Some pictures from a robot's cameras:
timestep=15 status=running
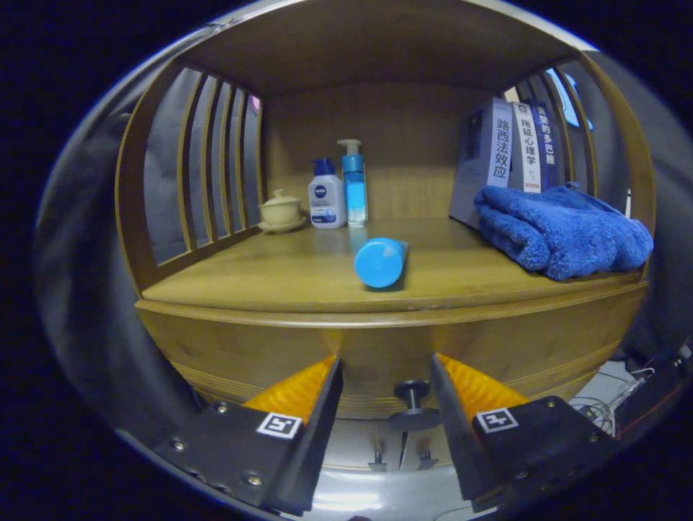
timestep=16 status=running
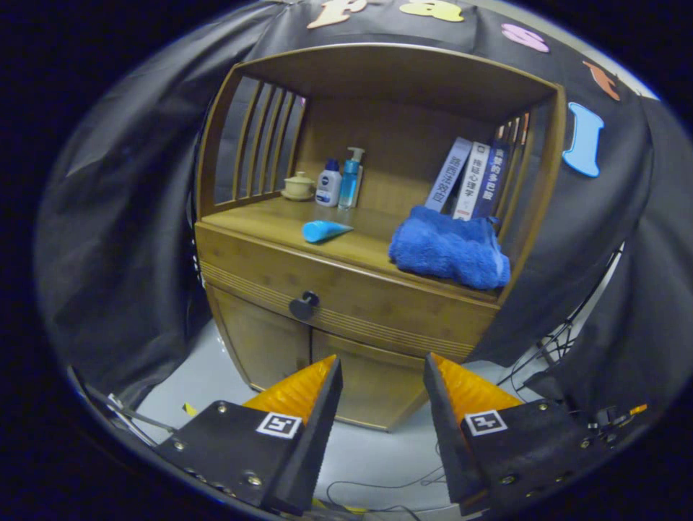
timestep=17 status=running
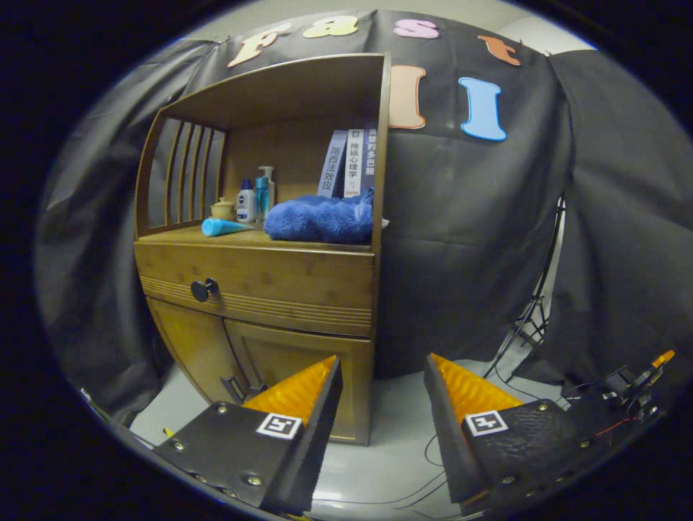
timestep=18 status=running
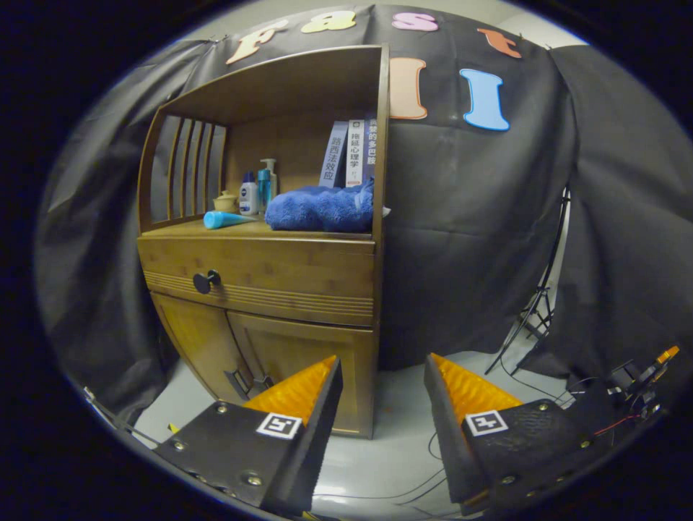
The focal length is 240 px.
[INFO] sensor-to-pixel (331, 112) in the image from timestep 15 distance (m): 0.40
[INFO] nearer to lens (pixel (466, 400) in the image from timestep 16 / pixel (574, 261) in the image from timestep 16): pixel (466, 400) in the image from timestep 16
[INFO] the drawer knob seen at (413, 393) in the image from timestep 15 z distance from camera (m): 0.13
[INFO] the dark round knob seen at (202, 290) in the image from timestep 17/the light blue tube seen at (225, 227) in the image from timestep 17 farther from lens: light blue tube
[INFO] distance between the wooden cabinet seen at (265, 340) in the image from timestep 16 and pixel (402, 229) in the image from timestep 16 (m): 0.39
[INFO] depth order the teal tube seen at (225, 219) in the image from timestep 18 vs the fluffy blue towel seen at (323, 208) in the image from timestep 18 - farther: teal tube
